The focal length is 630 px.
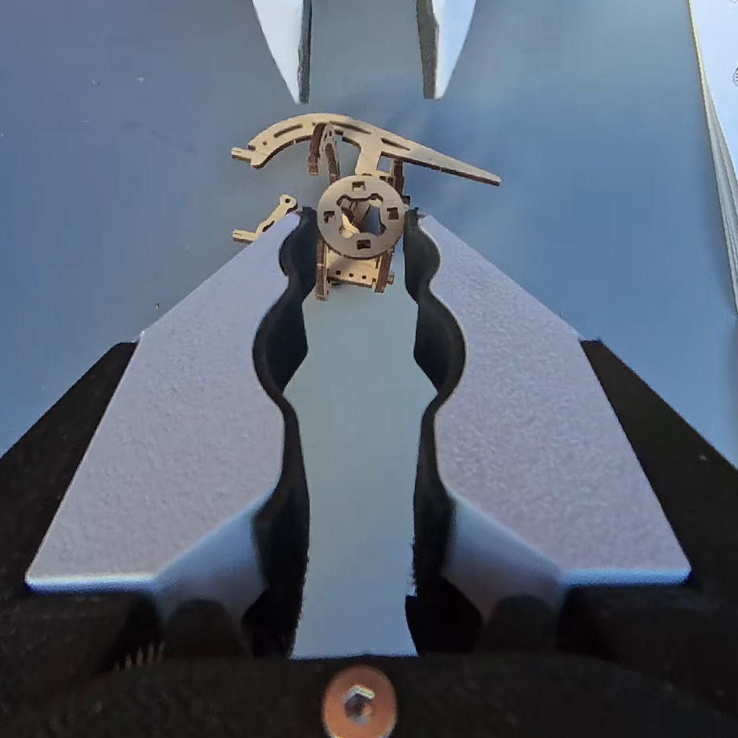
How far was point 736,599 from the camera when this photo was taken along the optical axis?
0.216ft

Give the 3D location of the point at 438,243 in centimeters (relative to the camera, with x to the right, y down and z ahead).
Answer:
(1.3, -2.5, 11.7)

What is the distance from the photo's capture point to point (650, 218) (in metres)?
0.22

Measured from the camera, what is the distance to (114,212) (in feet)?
0.70

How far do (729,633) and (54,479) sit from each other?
0.240 feet

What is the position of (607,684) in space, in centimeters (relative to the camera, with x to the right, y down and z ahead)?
(2.0, 2.5, 5.6)

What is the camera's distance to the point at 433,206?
8.63 inches

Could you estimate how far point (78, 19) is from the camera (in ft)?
0.73

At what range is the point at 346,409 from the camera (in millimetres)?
208

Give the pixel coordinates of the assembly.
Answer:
(352, 171)

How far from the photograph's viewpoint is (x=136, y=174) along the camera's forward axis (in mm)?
215

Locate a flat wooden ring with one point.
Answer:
[360, 218]

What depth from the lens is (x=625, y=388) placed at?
88 millimetres

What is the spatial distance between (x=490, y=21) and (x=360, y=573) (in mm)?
207
